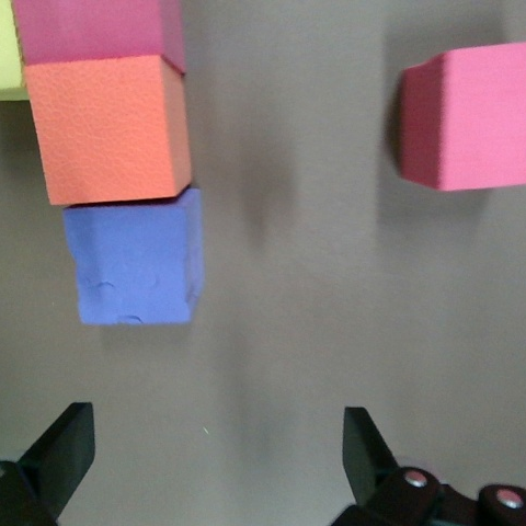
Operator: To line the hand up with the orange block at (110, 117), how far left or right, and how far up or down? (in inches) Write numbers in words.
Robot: left: two inches, up: five inches
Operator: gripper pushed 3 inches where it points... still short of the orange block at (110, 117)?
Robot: no
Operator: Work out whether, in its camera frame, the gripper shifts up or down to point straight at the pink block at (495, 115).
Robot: up
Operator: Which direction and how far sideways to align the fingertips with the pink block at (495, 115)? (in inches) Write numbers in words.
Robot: right: five inches
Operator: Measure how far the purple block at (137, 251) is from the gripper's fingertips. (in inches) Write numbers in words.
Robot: three inches
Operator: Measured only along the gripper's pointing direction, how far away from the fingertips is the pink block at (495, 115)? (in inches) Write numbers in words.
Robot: one inch
